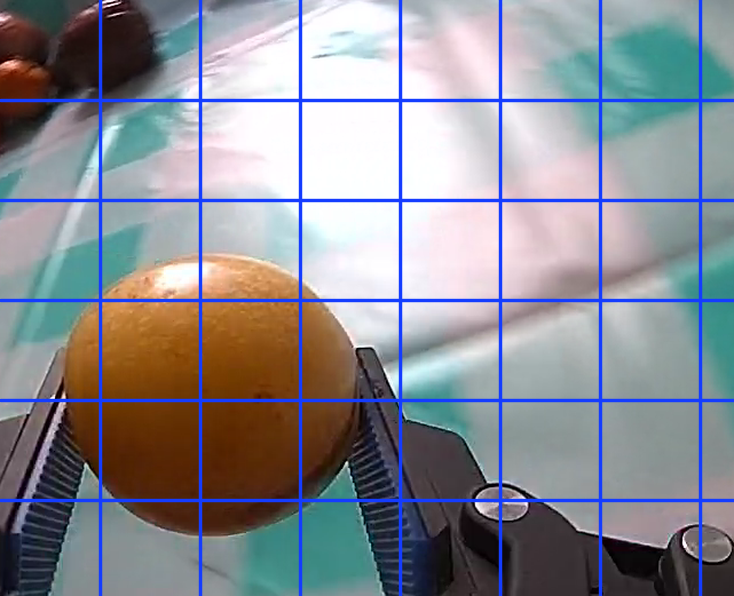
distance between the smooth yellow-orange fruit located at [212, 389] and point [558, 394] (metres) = 0.10
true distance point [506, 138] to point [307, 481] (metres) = 0.16
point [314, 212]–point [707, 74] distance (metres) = 0.14
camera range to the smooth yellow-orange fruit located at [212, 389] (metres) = 0.09
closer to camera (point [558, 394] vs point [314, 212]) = point [558, 394]
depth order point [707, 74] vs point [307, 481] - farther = point [707, 74]
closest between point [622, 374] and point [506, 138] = point [622, 374]
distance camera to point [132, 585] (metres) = 0.16
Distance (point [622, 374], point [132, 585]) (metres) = 0.13
